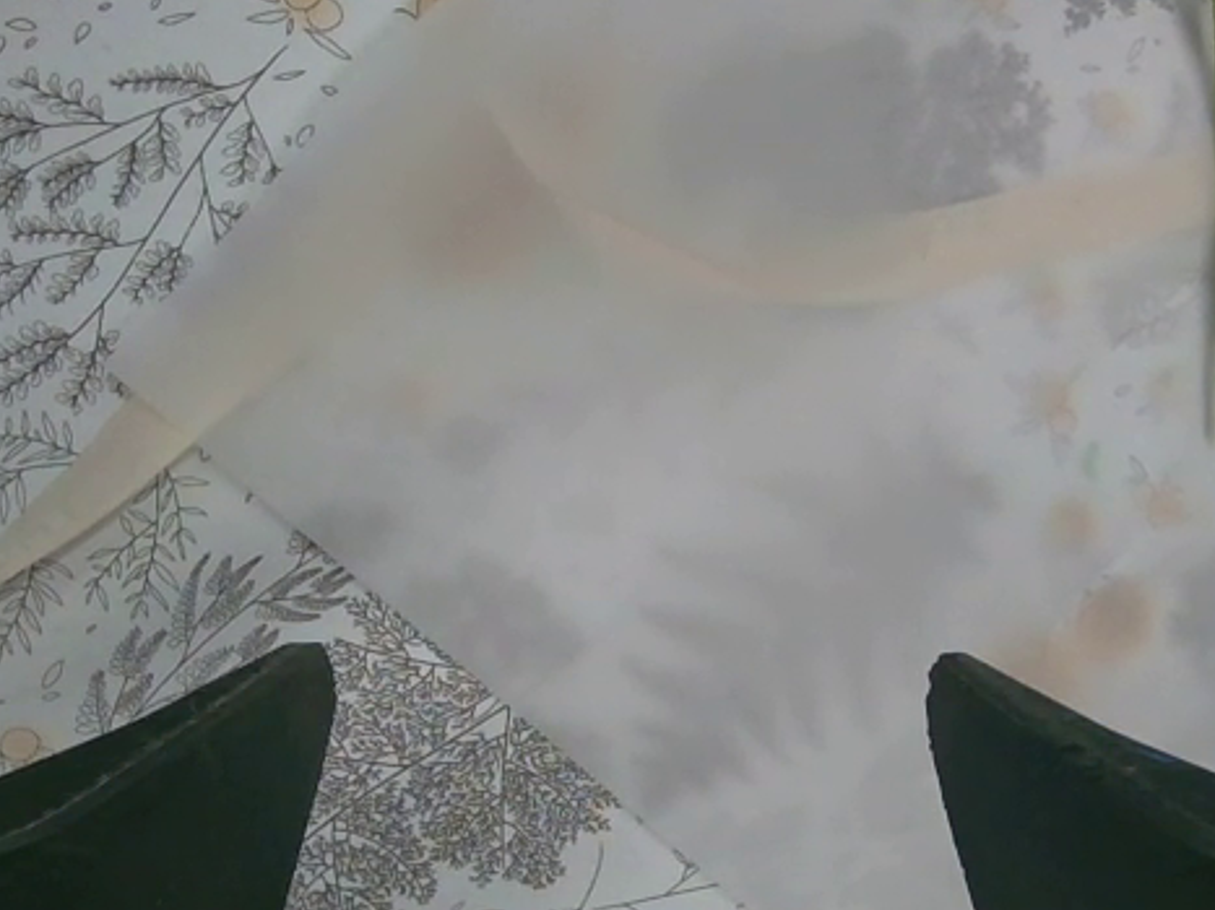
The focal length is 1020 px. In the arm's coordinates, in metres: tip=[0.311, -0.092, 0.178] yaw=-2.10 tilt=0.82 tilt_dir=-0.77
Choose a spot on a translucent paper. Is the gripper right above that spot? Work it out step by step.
Translucent paper: at (740, 284)
Going straight down, the gripper lands at: (503, 560)
Offset right in the picture ≈ 0.072 m
Offset up in the picture ≈ 0.084 m
Picture right, in the arm's axes = (cos(yaw), sin(yaw)) = (cos(-2.10), sin(-2.10)) = (-0.505, -0.863)
Picture up, in the arm's axes = (-sin(yaw), cos(yaw)) = (0.863, -0.505)
Move = offset right × picture right + offset up × picture up = 0.072 × (-0.505, -0.863) + 0.084 × (0.863, -0.505) = (0.036, -0.105) m
New position = tip + move = (0.311, -0.092) + (0.036, -0.105) = (0.347, -0.197) m
Length of the move = √(0.036² + (-0.105)²) = 0.111 m
Lined up (within 0.02 m)? 0.111 ≥ 0.02, so no
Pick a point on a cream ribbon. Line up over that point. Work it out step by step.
Cream ribbon: at (901, 258)
Going straight down, the gripper lands at: (503, 560)
Offset right in the picture ≈ 0.125 m
Offset up in the picture ≈ 0.094 m
Picture right, in the arm's axes = (cos(yaw), sin(yaw)) = (cos(-2.10), sin(-2.10)) = (-0.505, -0.863)
Picture up, in the arm's axes = (-sin(yaw), cos(yaw)) = (0.863, -0.505)
Move = offset right × picture right + offset up × picture up = 0.125 × (-0.505, -0.863) + 0.094 × (0.863, -0.505) = (0.018, -0.155) m
New position = tip + move = (0.311, -0.092) + (0.018, -0.155) = (0.329, -0.247) m
Length of the move = √(0.018² + (-0.155)²) = 0.156 m
Lined up to begin with (within 0.02 m)? 0.156 ≥ 0.02, so no
